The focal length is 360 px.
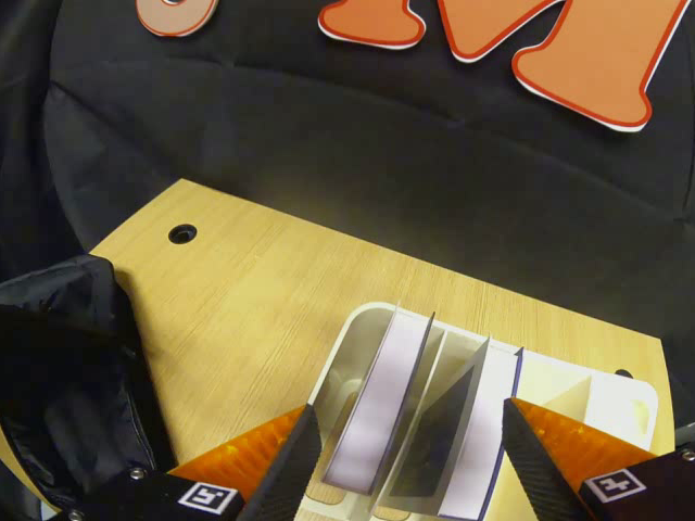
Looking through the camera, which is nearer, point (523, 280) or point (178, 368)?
point (178, 368)

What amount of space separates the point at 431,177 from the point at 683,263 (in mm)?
388

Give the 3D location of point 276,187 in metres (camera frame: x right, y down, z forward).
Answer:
(-0.124, -0.141, 0.579)

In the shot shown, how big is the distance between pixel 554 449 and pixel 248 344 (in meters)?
0.417

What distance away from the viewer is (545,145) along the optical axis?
304mm

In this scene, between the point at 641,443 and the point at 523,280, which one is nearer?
the point at 641,443

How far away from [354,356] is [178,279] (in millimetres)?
326

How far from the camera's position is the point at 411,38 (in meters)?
0.270

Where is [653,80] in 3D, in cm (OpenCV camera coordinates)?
(26.5, -19.0, 17.9)

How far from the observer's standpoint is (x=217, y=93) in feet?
1.436

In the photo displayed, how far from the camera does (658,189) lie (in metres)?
0.263

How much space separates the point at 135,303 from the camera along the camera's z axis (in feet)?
1.541

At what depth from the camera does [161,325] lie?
45.0 cm

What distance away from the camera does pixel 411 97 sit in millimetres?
332

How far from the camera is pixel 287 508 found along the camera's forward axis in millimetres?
87

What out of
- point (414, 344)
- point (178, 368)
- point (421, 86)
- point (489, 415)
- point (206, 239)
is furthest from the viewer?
point (206, 239)

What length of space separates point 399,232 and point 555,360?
336 millimetres

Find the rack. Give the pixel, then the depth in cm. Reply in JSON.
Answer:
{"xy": [613, 398], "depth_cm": 23.3}
